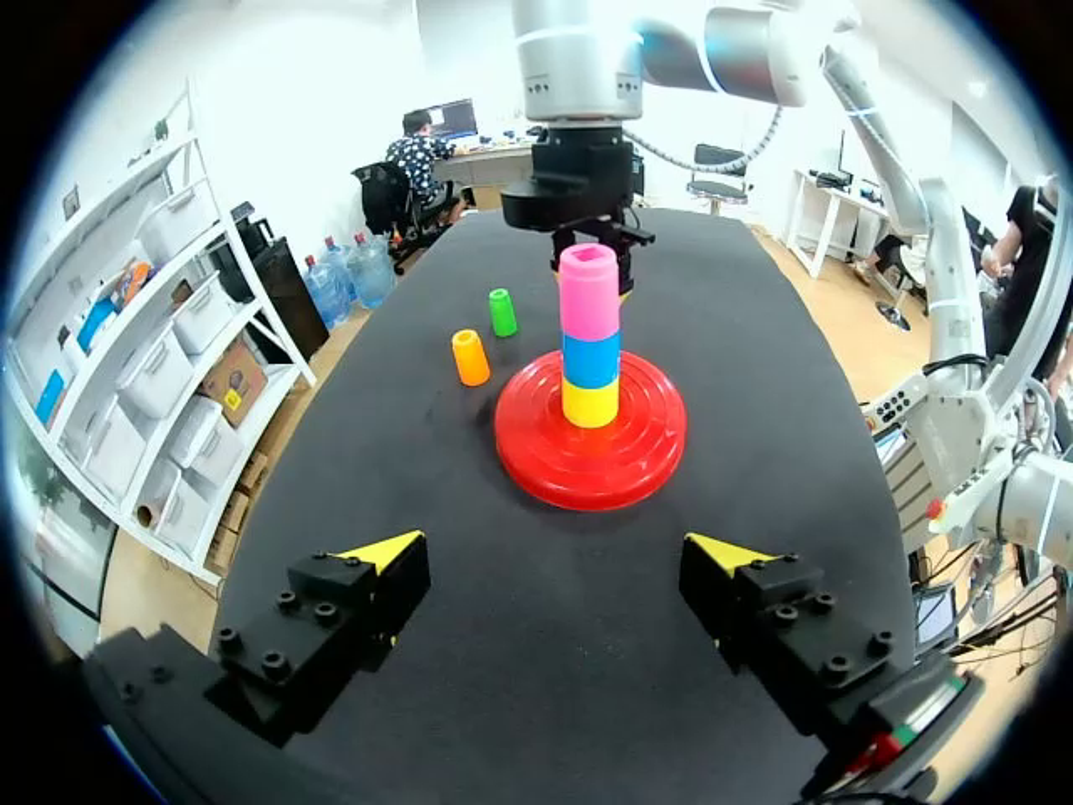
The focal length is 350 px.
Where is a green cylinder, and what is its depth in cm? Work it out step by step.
Location: (505, 326)
Opposite edges: (497, 288), (507, 336)
Size in the image = sqrt((507 - 497)^2 + (336 - 288)^2) = 49 px
Actual size ≈ 5.8 cm
Depth = focal length * actual size / size in the image = 350 * 5.8 / 49 = 41.4 cm
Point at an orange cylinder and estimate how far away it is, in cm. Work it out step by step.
Location: (471, 361)
Opposite edges: (463, 329), (477, 384)
Size in the image = sqrt((477 - 463)^2 + (384 - 329)^2) = 57 px
Actual size ≈ 5.9 cm
Depth = focal length * actual size / size in the image = 350 * 5.9 / 57 = 36.2 cm
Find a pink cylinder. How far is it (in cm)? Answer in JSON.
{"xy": [587, 267], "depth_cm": 19.6}
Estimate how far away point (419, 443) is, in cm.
32.1
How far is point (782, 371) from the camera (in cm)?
35.4
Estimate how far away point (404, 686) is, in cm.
17.6
